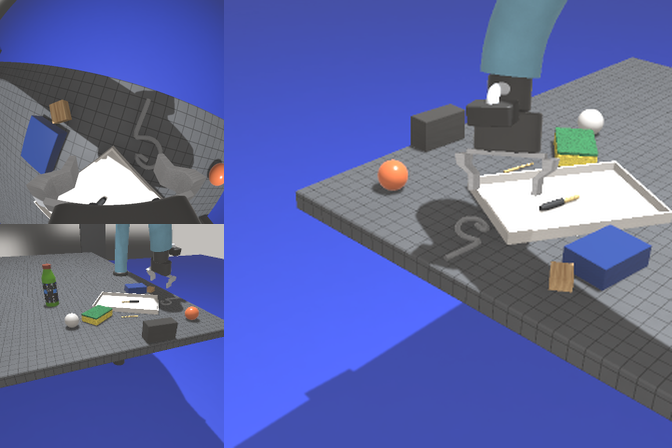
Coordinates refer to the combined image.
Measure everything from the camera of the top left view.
Prompt: Could you figure out which of the surface at <170, 21> and the block at <60, 112> is farther away?
Response: surface at <170, 21>

Prompt: What's the depth of the surface at <126, 197> in this frame? (Unit: meters) Leave out the unit.
Response: 0.154

Prompt: Which is nearer to the camera, would you say: the box at <43, 144> or the surface at <166, 66>?
Response: box at <43, 144>

Prompt: Does the surface at <58, 79> fall at a range of less than 0.1m from the camera?
Response: Nope

Prompt: Relative to the camera, is the surface at <31, 101> nearer than the surface at <153, 161>?
Response: Nope

Prompt: is the surface at <217, 78> nearer to camera compared to the tray at <108, 183>
Response: Nope

Prompt: Let me know the depth of the ball at <216, 173>. (Unit: meters) Leave out the unit.
Response: 0.115

